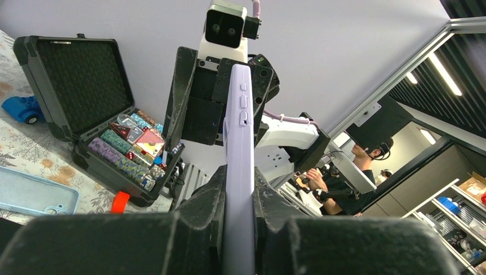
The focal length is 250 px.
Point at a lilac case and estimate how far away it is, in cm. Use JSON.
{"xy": [238, 243], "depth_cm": 8.8}
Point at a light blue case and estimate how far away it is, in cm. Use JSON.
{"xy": [32, 196], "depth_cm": 42.9}
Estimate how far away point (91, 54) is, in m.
0.635
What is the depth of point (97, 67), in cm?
65.7
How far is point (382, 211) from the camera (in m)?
4.266
